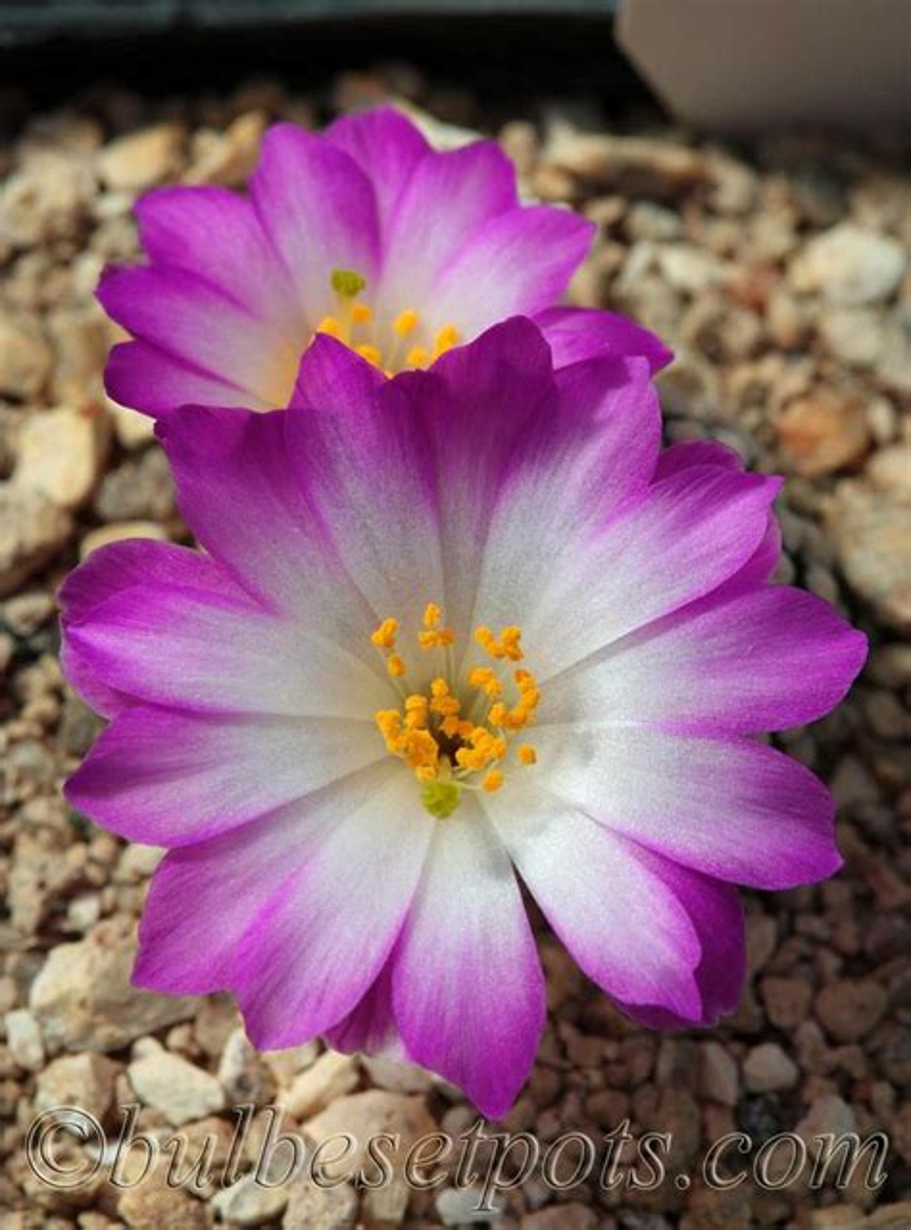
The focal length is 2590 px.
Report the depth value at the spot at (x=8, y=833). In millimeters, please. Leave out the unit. 159
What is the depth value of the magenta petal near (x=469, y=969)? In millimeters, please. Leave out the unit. 133
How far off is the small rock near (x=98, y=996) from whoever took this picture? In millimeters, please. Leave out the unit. 152
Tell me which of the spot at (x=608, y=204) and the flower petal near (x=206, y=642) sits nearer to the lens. flower petal near (x=206, y=642)
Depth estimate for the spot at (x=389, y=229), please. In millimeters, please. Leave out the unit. 153
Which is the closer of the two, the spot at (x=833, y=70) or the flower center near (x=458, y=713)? flower center near (x=458, y=713)
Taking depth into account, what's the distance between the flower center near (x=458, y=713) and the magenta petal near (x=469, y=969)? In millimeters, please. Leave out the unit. 17
